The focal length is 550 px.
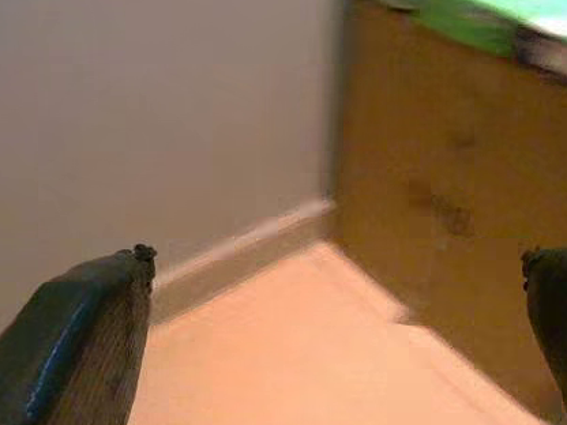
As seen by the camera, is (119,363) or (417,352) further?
(417,352)

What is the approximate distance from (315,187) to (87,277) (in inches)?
38.32

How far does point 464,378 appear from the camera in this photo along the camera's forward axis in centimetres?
86.7

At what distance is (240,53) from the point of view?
808 mm

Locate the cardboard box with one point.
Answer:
(477,191)

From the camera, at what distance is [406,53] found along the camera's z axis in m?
0.770

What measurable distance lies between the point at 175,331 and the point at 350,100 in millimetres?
475

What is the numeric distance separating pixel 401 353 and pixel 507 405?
175 millimetres

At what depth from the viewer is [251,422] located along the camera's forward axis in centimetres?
81.7

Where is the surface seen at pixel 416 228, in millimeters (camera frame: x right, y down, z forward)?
(206, 25, 859)

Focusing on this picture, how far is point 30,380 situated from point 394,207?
84.8 cm

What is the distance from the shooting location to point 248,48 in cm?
81.2

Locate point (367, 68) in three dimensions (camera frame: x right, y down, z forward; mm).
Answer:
(126, -216, 832)

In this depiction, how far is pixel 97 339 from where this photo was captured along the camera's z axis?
0.073 m

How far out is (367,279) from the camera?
1.019 m

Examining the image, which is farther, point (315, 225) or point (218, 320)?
point (315, 225)

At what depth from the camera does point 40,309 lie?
0.073 metres

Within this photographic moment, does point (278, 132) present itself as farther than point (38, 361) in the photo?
Yes
